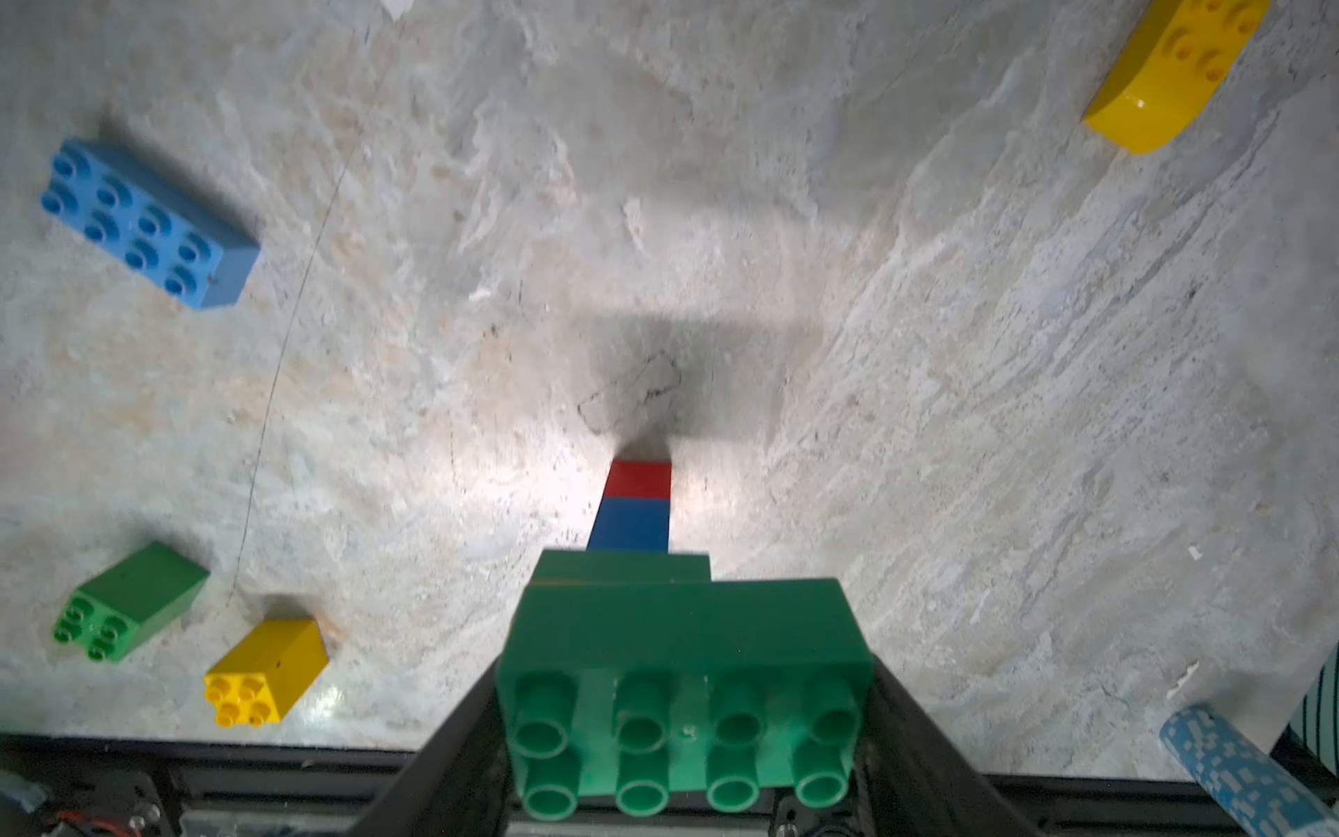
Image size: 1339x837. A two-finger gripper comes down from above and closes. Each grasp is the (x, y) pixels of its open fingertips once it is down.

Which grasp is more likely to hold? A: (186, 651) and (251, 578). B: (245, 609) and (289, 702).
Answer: B

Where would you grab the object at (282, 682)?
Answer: [[210, 640], [342, 649]]

